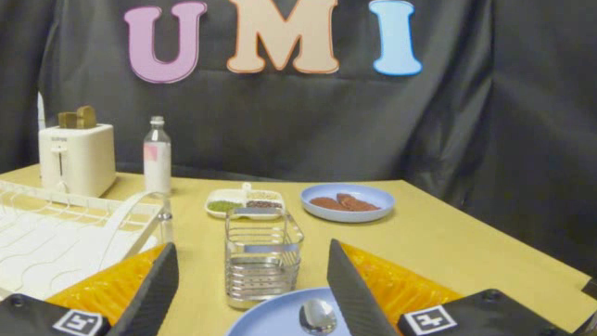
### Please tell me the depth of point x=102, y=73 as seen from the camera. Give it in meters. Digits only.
0.841

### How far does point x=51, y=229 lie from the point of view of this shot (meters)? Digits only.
0.367

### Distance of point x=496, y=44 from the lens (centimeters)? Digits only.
90.5

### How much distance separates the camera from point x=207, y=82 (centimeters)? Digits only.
93.2

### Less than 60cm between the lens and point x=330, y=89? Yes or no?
No

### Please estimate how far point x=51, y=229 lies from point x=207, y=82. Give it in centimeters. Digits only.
73.4

